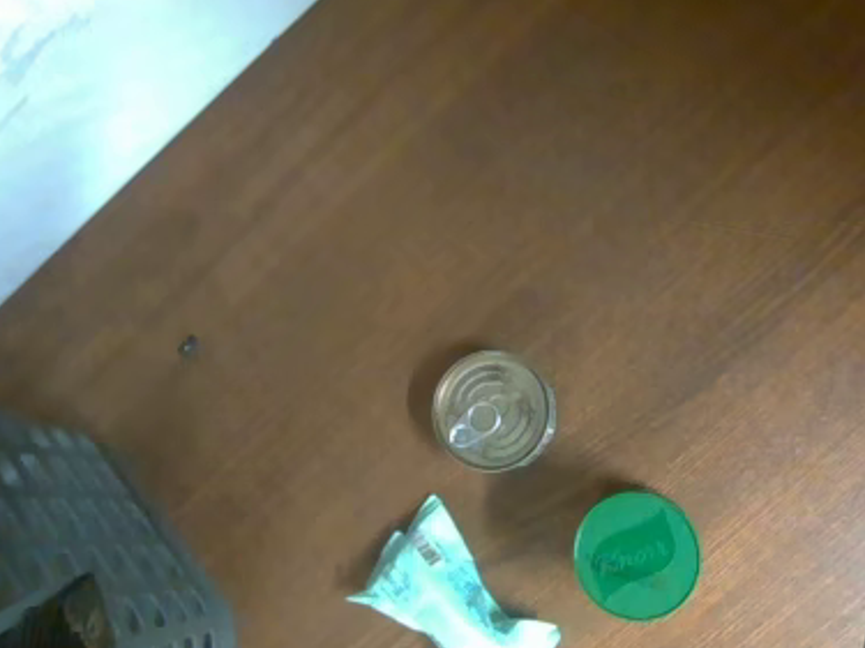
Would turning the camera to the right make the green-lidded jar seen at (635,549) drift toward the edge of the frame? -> no
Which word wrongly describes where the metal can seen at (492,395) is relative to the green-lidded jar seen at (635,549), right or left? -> right
